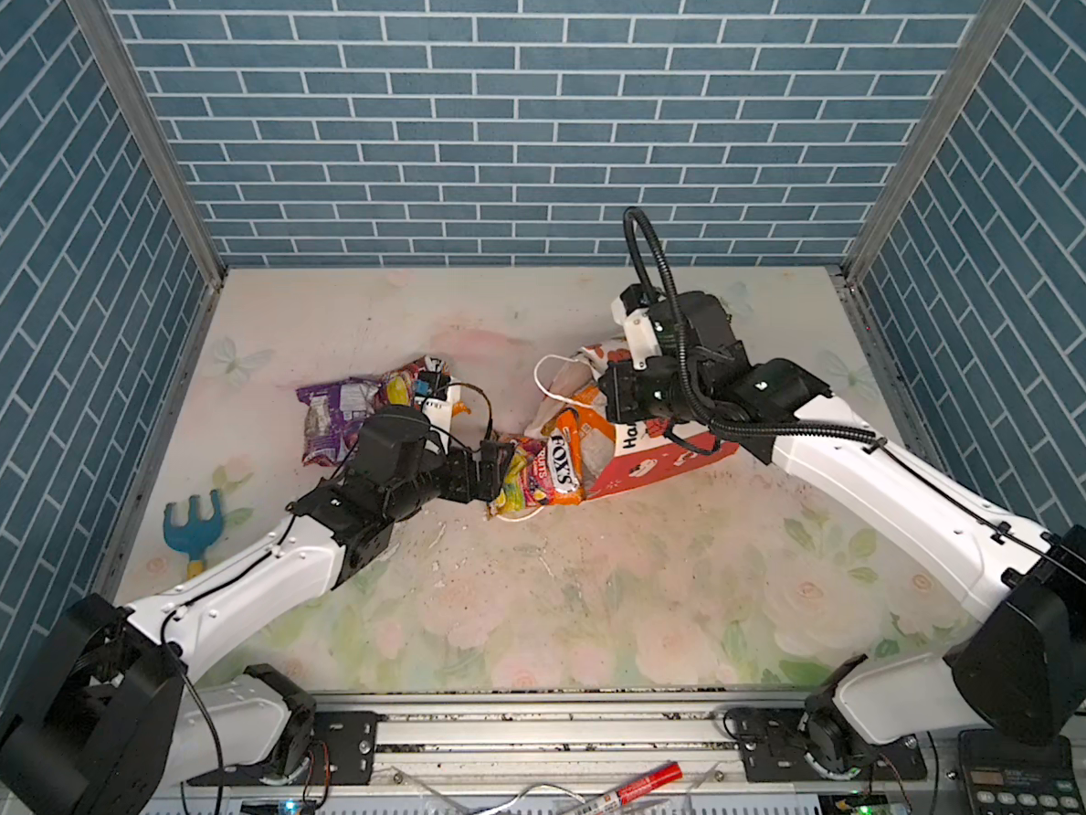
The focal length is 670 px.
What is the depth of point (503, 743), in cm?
76.6
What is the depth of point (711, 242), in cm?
124.6
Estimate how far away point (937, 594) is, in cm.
87.8
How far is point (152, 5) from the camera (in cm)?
92.0
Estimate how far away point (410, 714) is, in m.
0.786
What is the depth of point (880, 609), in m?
0.861
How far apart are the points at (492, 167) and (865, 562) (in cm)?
79.9
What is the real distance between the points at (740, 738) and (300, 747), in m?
0.475
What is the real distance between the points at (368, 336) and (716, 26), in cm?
72.0
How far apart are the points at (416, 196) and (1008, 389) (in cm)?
91.9
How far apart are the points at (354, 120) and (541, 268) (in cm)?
42.3
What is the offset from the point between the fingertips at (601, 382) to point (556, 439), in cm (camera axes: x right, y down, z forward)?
-4.7, 8.8, 11.8
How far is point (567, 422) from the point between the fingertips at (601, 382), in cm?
16.1
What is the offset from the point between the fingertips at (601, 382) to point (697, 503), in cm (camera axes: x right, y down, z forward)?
15.3, 18.2, 12.7
